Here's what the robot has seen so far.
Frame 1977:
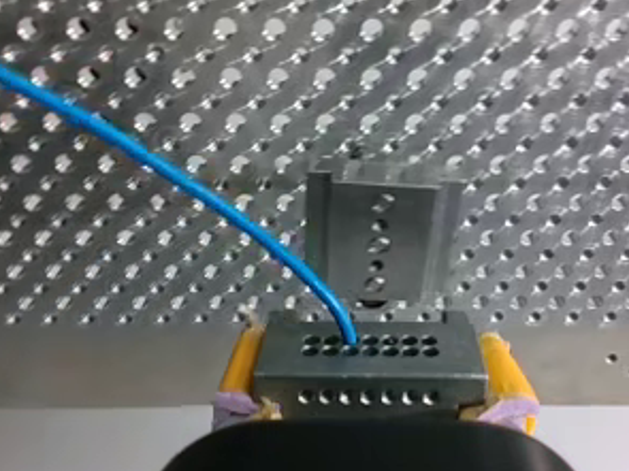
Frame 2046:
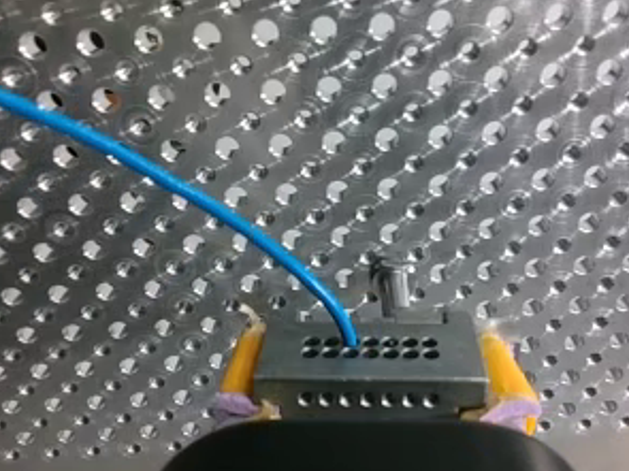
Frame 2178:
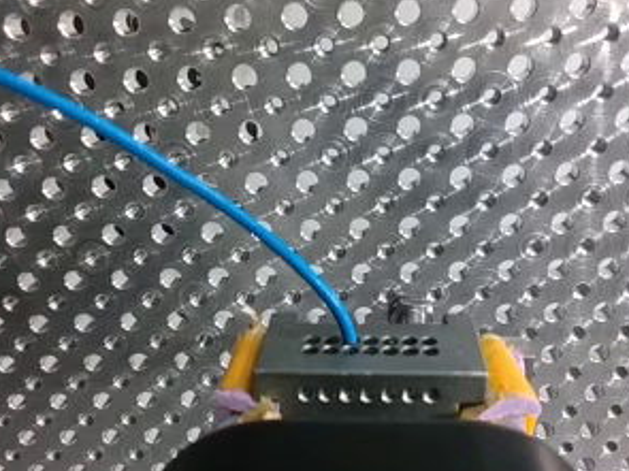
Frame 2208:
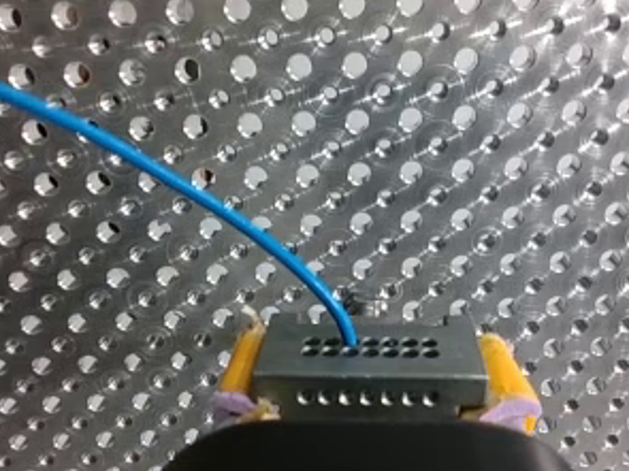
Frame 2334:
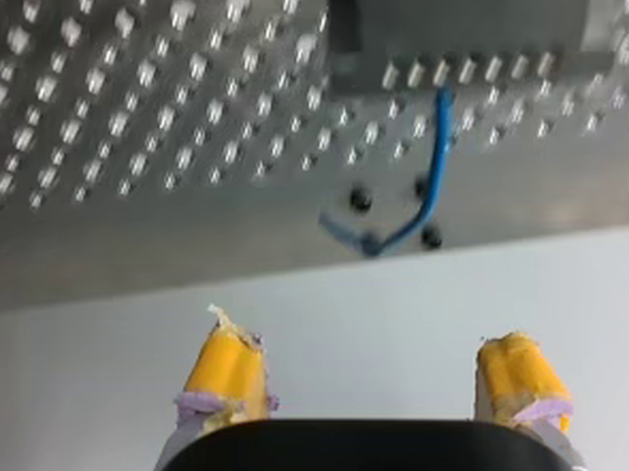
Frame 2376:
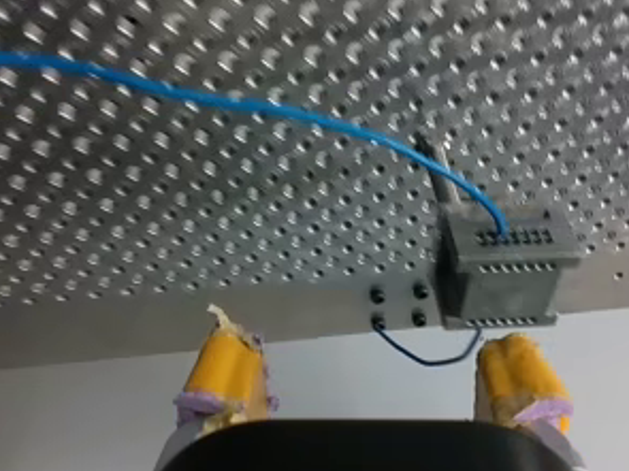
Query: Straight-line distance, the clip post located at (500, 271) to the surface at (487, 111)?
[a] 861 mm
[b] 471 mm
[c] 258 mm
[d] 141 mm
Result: d
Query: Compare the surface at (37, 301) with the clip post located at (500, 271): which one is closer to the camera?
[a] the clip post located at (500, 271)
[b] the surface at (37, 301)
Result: a
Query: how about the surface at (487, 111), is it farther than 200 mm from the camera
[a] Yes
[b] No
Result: a
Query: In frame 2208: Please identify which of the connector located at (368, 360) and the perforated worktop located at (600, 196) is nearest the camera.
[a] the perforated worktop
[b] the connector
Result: b
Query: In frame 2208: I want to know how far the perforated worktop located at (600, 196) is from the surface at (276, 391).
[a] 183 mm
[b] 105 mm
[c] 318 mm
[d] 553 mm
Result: a
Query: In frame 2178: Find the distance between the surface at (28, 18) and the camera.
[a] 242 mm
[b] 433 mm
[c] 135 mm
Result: a
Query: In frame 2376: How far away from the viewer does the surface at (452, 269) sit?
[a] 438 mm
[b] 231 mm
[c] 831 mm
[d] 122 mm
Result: b
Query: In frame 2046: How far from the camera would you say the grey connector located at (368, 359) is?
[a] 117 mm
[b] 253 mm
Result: a
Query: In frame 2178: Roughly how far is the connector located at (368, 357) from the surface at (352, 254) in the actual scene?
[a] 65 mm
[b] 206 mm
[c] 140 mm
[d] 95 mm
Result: c
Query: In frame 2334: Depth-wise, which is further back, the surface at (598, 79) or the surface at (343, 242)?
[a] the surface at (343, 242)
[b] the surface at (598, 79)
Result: a
